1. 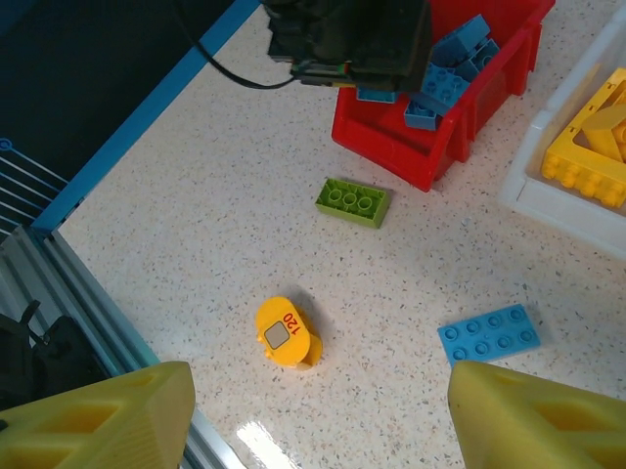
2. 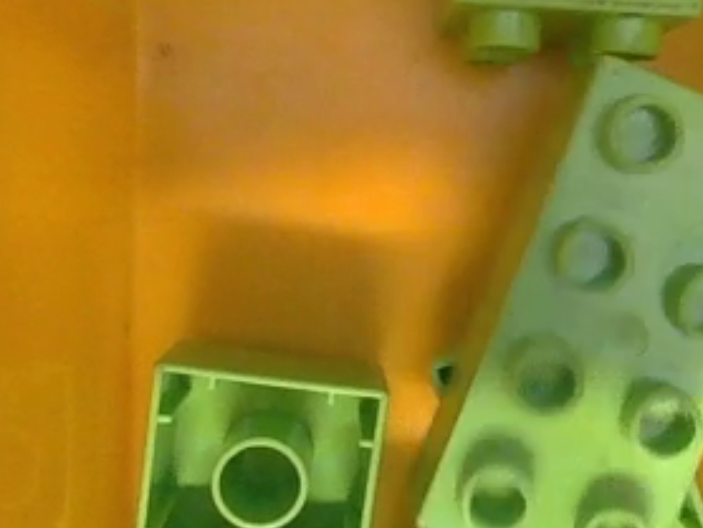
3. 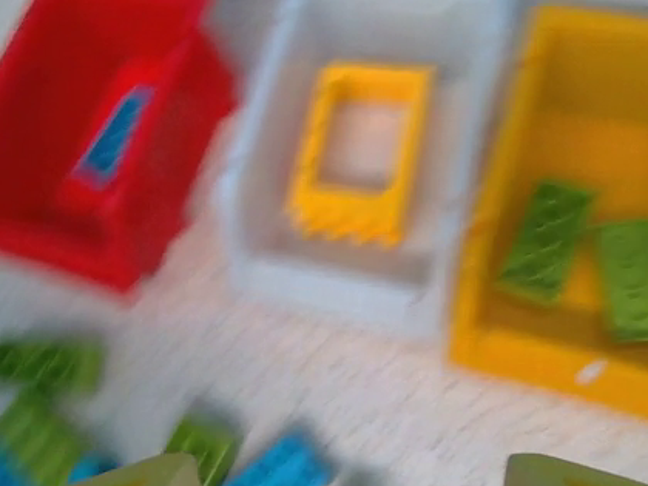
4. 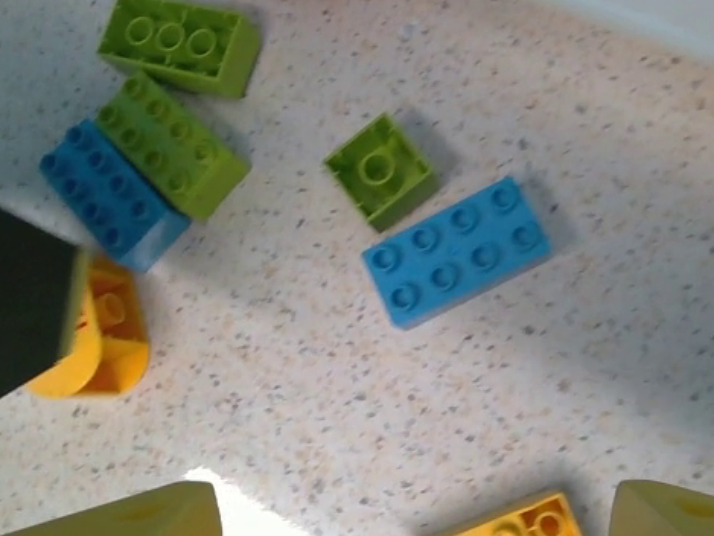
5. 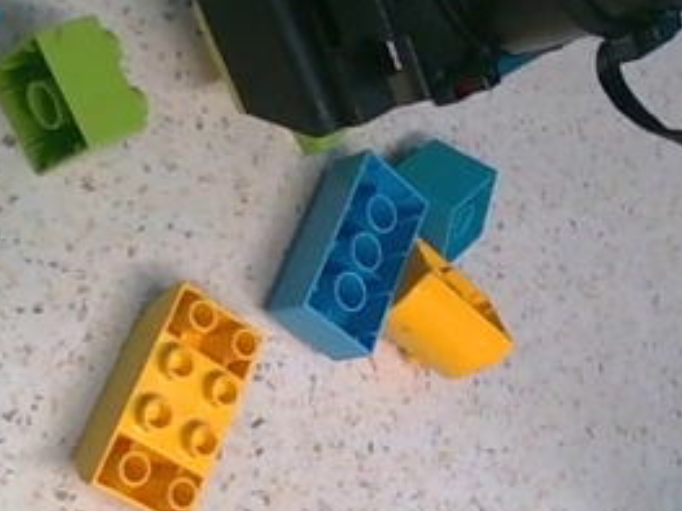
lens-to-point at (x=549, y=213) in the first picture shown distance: 28.3 centimetres.
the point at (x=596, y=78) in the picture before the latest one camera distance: 23.3 centimetres.
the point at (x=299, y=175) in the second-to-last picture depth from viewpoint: 26.1 centimetres.
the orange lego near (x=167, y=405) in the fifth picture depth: 27.8 centimetres.
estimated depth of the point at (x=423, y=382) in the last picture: 37.4 centimetres.
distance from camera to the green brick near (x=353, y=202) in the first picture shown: 36.0 centimetres.
